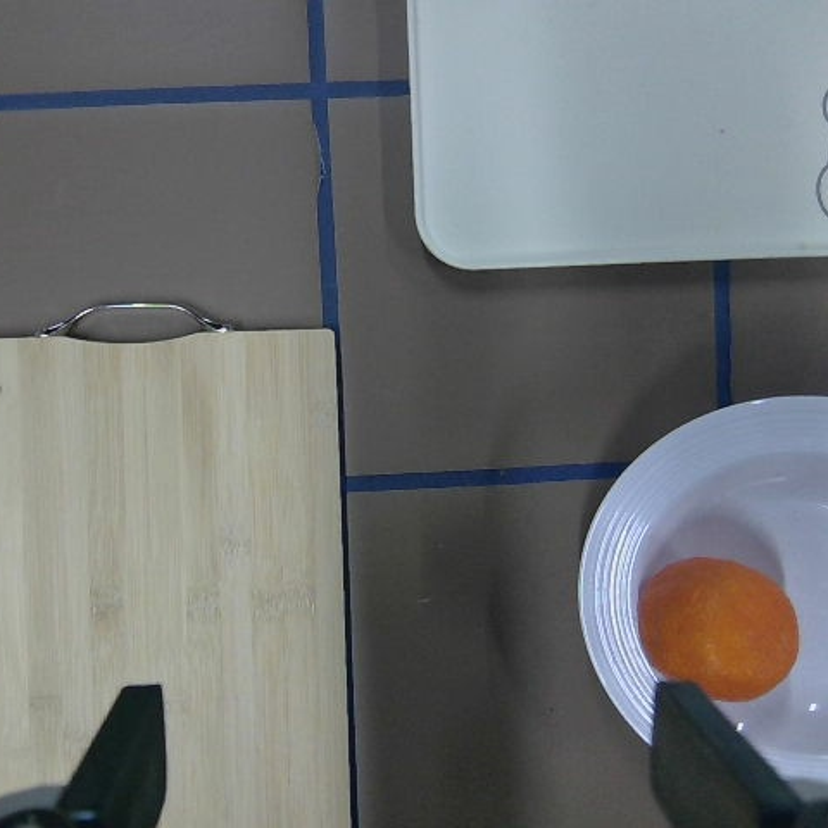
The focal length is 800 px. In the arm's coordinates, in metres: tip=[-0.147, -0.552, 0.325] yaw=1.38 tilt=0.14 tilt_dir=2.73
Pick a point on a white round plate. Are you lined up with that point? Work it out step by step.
White round plate: pixel (770, 483)
Going straight down, the gripper lands at: (348, 523)
Error right in the picture ≈ 0.248 m
Error up in the picture ≈ 0.020 m
Picture right, in the arm's axes = (cos(yaw), sin(yaw)) = (cos(1.38), sin(1.38)) = (0.190, 0.982)
Picture up, in the arm's axes = (-sin(yaw), cos(yaw)) = (-0.982, 0.190)
Move = error right · picture right + error up · picture up = 0.248 · (0.190, 0.982) + 0.020 · (-0.982, 0.190) = (0.027, 0.247) m
New position = tip + move = (-0.147, -0.552) + (0.027, 0.247) = (-0.120, -0.305) m
Distance to move = √(0.027² + 0.247²) = 0.248 m
Lined up (within 0.02 m)? 0.248 ≥ 0.02, so no
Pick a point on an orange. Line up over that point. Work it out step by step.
Orange: pixel (720, 625)
Going straight down, the gripper lands at: (348, 523)
Error right in the picture ≈ 0.197 m
Error up in the picture ≈ -0.053 m
Picture right, in the arm's axes = (cos(yaw), sin(yaw)) = (cos(1.38), sin(1.38)) = (0.190, 0.982)
Picture up, in the arm's axes = (-sin(yaw), cos(yaw)) = (-0.982, 0.190)
Move = error right · picture right + error up · picture up = 0.197 · (0.190, 0.982) + (-0.053) · (-0.982, 0.190) = (0.089, 0.183) m
New position = tip + move = (-0.147, -0.552) + (0.089, 0.183) = (-0.058, -0.369) m
Distance to move = √(0.089² + 0.183²) = 0.203 m
Lined up to begin with (within 0.02 m)? 0.203 ≥ 0.02, so no
